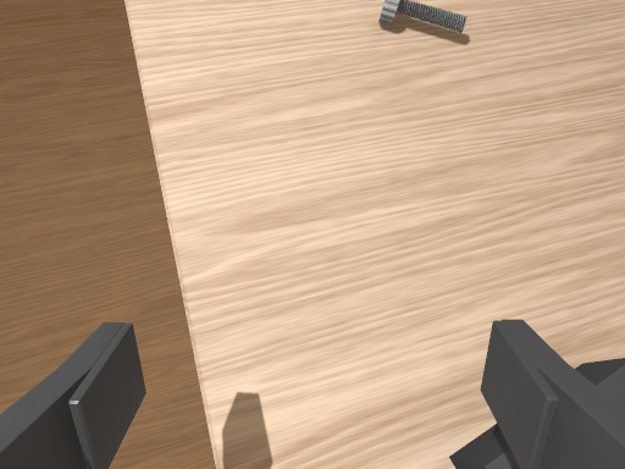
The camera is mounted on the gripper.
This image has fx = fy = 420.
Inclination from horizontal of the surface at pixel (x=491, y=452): 90 deg
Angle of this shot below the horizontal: 67 deg
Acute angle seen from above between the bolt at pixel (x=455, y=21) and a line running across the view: 15 deg
